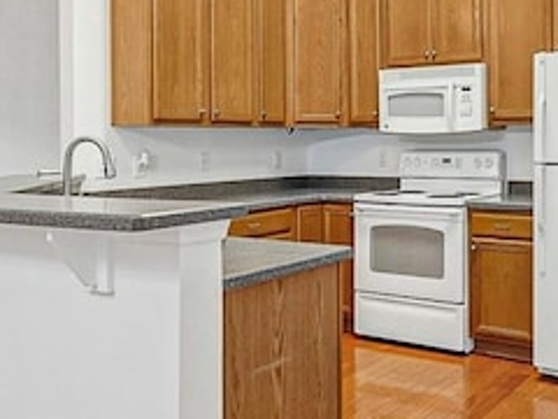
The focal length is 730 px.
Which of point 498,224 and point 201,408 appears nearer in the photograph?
point 201,408

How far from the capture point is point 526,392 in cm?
349

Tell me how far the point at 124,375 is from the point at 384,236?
8.93ft

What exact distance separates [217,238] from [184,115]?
2485mm

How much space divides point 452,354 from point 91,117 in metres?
2.38

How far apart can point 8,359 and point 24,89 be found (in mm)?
4972

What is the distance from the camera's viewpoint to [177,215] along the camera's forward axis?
167 centimetres

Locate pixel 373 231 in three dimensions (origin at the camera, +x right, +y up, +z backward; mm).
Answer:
(591, -131, -4470)

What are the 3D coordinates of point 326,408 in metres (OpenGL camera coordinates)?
(0.16, -0.61, -2.34)

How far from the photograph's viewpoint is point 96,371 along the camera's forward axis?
1.99m

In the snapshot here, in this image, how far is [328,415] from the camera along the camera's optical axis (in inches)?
92.7

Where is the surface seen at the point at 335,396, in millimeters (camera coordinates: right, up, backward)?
(194, -589, -2381)

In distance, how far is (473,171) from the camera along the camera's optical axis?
180 inches

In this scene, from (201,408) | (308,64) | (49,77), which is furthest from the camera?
(49,77)

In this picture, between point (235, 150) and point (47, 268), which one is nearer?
point (47, 268)

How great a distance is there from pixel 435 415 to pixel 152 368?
71.7 inches

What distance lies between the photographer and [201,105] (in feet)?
14.2

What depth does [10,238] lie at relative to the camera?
86.1 inches

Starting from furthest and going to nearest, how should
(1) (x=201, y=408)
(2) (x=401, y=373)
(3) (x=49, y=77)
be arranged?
(3) (x=49, y=77)
(2) (x=401, y=373)
(1) (x=201, y=408)

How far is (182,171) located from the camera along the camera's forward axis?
4683mm

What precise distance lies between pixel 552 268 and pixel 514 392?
63cm

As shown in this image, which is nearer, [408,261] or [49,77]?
[408,261]

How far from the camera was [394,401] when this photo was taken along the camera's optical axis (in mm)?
3478
